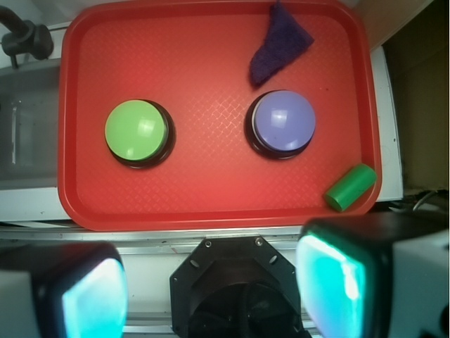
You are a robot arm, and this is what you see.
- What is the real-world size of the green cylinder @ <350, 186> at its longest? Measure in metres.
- 0.068 metres.
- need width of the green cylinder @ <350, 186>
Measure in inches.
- 1.2 inches.
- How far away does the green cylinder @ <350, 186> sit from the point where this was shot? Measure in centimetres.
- 26.9 centimetres.
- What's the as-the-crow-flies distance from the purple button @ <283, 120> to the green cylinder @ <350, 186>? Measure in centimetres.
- 11.3 centimetres.
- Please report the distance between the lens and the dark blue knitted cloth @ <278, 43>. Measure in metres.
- 0.288 metres.
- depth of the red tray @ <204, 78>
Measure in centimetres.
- 30.2 centimetres.
